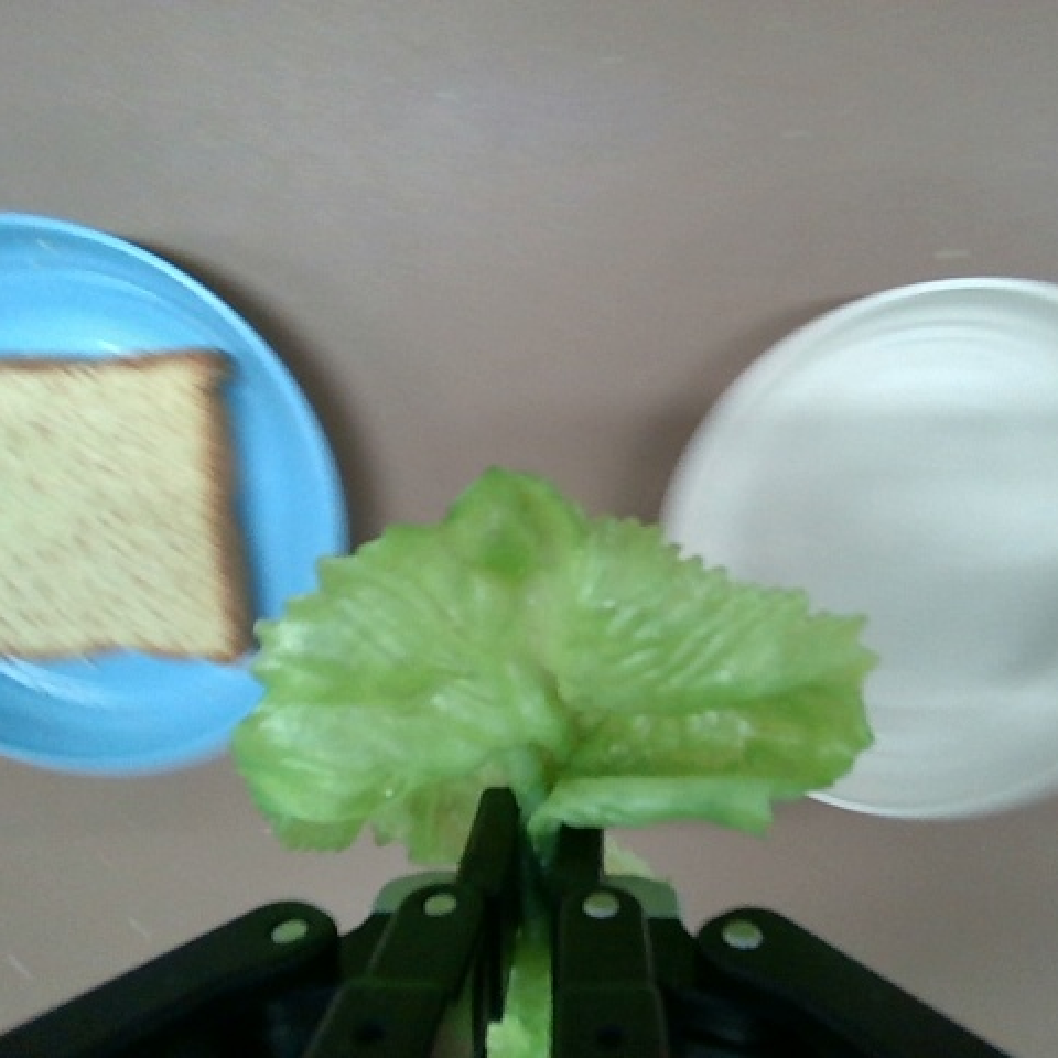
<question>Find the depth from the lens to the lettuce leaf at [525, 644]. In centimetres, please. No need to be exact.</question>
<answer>about 14 centimetres</answer>
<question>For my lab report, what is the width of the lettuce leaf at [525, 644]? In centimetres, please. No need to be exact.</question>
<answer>about 6 centimetres</answer>
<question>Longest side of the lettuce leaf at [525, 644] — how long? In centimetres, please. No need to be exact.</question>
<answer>about 11 centimetres</answer>
